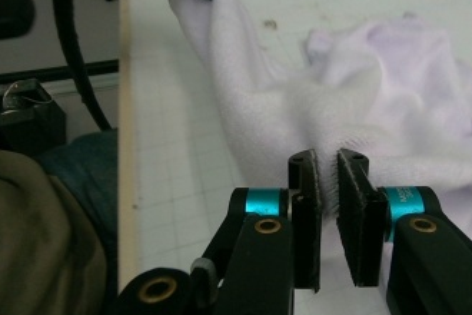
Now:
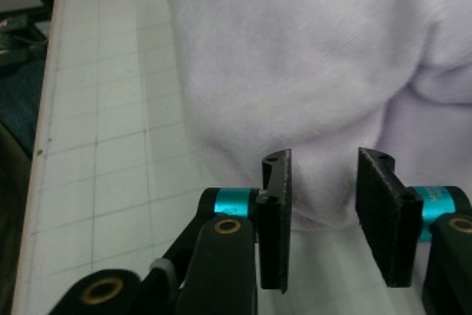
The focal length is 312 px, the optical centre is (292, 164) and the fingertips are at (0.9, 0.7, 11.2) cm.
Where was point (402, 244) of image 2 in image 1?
[366, 244]
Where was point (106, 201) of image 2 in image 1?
[184, 237]
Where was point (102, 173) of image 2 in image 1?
[179, 220]
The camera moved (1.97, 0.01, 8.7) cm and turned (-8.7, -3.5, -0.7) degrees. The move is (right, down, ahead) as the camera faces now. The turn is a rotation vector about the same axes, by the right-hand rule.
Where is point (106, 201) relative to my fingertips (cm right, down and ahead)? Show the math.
Same point in image 1: (184, 237)
Lens distortion: small
Corrected for the turn = (184, 237) rotated by (8.7, 3.5, 0.7) degrees = (207, 186)
Disparity in x = 207 - 106 = 101 px
Pixels from centre = 207 - 292 = -85 px
Depth = (focal length · move right - pixels from centre · move ahead) / disparity = (312 · 1.97 - (-85) · 8.7) / 101 = (614.64 - (-739.5)) / 101 = 1354.14 / 101 = 13.4 cm
Right of the camera = (x - centre x) · depth / focal length = (106 - 292) · 13.4 / 312 = -8.0 cm
Down from the camera = (y - centre y) · depth / focal length = (201 - 164) · 13.4 / 312 = 1.6 cm
From the fingertips = (right, down, depth) - fingertips = (-8.0, 1.6, 13.4) - (0.9, 0.7, 11.2) = (-8.9, 0.9, 2.2) cm
Would closing now pinch that exact spot? no
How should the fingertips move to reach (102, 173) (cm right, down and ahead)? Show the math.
Same point in image 1: (179, 220)
Lens distortion: small
Corrected for the turn = (179, 220) rotated by (8.7, 3.5, 0.7) degrees = (201, 170)
Disparity in x = 201 - 102 = 99 px
Pixels from centre = 201 - 292 = -91 px
Depth = (focal length · move right - pixels from centre · move ahead) / disparity = (312 · 1.97 - (-91) · 8.7) / 99 = (614.64 - (-791.7)) / 99 = 1406.34 / 99 = 14.2 cm
Right of the camera = (x - centre x) · depth / focal length = (102 - 292) · 14.2 / 312 = -8.6 cm
Down from the camera = (y - centre y) · depth / focal length = (173 - 164) · 14.2 / 312 = 0.4 cm
From the fingertips = (right, down, depth) - fingertips = (-8.6, 0.4, 14.2) - (0.9, 0.7, 11.2) = (-9.5, -0.3, 3.0) cm
Would closing now pinch that exact spot? no
